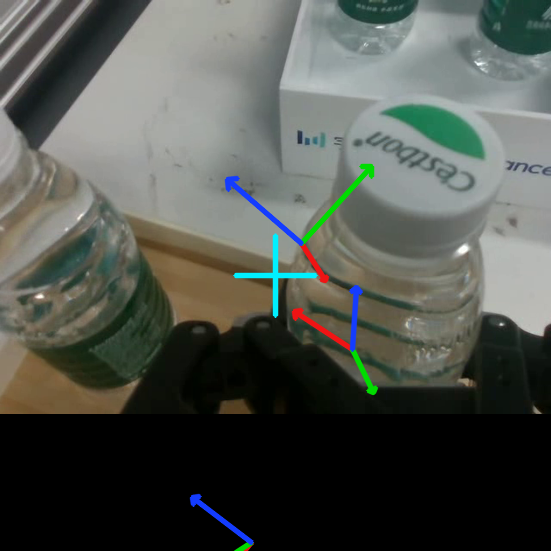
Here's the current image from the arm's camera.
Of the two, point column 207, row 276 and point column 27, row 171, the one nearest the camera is point column 27, row 171.
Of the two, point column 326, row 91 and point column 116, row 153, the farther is point column 116, row 153.
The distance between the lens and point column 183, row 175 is 36.1 centimetres.
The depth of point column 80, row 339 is 20.0 centimetres.
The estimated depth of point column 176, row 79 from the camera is 41.2 centimetres.
